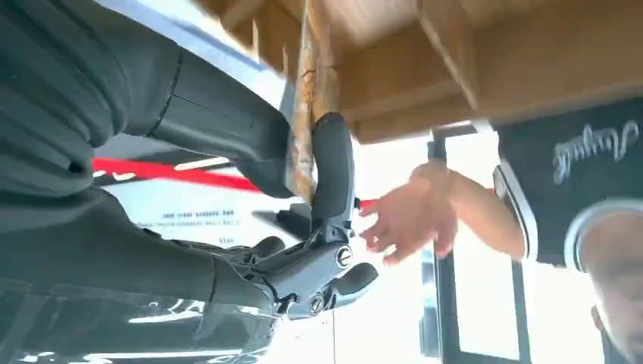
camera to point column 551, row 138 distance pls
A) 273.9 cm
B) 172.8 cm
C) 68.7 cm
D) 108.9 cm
C)
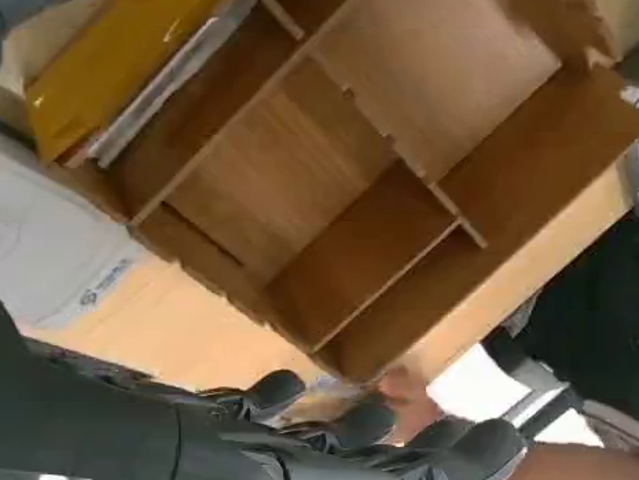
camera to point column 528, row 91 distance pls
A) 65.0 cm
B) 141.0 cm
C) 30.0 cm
C)
